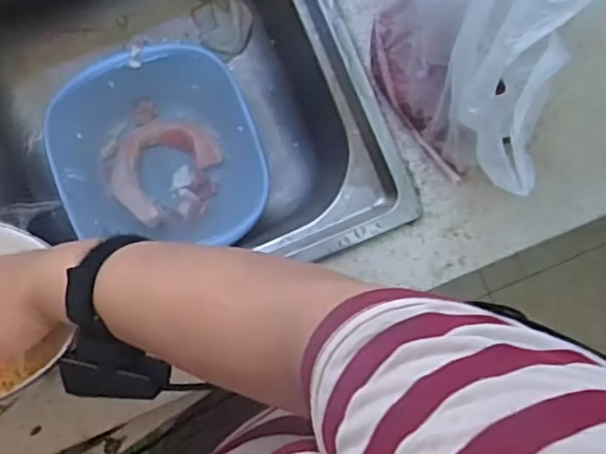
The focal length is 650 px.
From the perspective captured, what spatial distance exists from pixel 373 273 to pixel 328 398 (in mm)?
294

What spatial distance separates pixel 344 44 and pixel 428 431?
0.40 m

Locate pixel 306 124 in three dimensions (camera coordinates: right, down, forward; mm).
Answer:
(1, -111, 696)

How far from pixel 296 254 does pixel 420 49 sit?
19.4cm

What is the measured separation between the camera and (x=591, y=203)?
597 millimetres

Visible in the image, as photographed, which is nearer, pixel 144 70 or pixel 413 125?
pixel 413 125

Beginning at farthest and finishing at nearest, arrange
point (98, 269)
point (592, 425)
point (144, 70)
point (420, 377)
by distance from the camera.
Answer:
1. point (144, 70)
2. point (98, 269)
3. point (420, 377)
4. point (592, 425)

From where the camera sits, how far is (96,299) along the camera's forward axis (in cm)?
39.5

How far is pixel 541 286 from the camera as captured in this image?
1.43m

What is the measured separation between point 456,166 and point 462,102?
118 millimetres

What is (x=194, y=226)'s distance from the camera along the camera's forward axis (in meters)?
0.67

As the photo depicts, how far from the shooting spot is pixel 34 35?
67.4cm

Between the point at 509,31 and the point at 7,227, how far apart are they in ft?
1.33

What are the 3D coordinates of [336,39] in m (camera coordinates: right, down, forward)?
(0.027, -0.163, 0.561)

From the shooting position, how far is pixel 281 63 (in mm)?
700

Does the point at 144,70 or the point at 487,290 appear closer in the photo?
the point at 144,70

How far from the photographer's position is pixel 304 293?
312mm

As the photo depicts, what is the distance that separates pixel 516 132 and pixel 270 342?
0.25 meters

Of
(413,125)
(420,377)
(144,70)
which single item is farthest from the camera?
(144,70)

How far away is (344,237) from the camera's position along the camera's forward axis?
21.95 inches

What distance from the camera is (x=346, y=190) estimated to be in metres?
0.58

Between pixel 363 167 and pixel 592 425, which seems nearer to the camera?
pixel 592 425

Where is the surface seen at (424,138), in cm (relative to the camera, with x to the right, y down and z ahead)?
(10.1, -7.6, 56.7)
